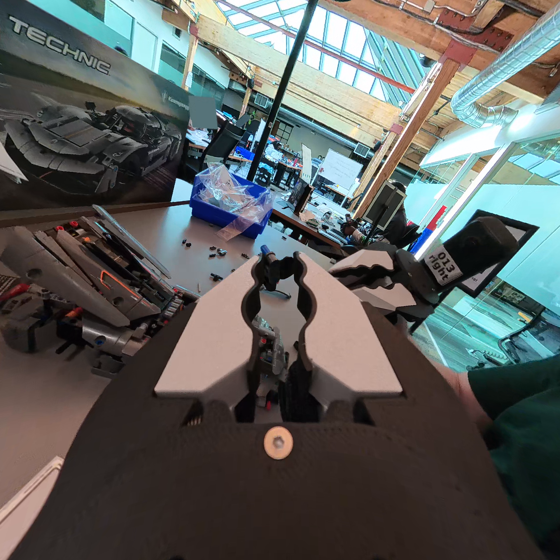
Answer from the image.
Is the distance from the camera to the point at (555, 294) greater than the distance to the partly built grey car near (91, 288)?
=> yes
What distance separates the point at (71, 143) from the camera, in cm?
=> 38.5 centimetres or so.
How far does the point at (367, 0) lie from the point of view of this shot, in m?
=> Close to 3.123 metres.
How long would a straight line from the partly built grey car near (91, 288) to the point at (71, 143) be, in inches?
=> Straight line: 13.4 inches.
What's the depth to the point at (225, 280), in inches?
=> It's about 4.2 inches away.
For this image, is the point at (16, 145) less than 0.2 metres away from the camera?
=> no
